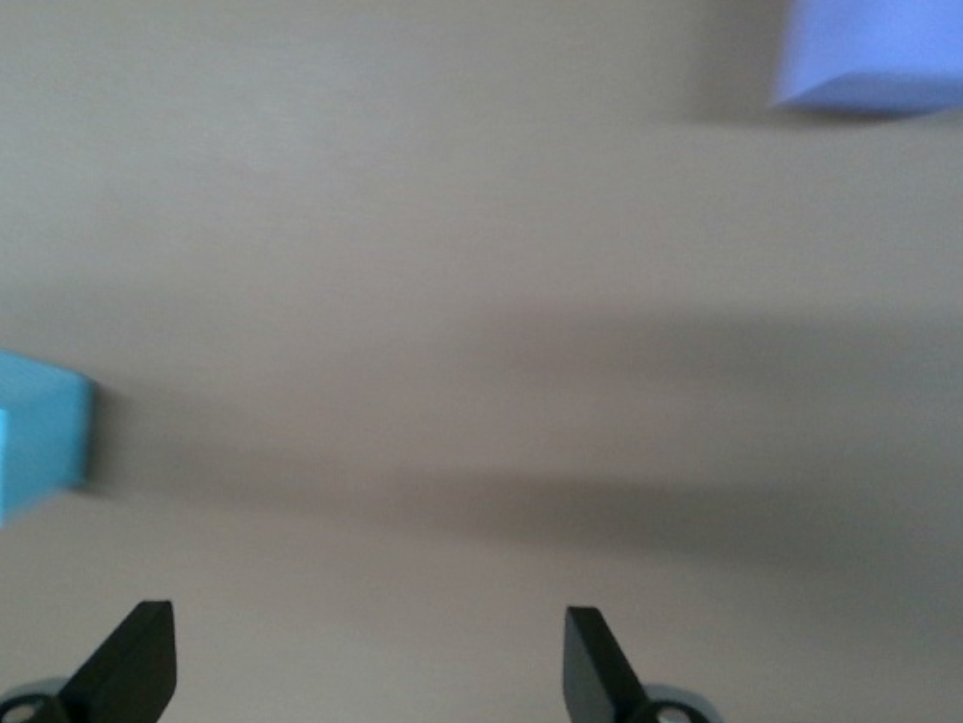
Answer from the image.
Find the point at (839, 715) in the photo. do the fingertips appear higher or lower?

In the photo, the fingertips appear higher than the point at (839, 715).

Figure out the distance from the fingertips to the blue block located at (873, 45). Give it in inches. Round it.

The gap is 9 inches.

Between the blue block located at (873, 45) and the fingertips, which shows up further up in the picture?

The blue block located at (873, 45) is further up in the picture.

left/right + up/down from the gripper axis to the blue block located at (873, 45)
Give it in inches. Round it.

It's 6 inches right and 6 inches up.

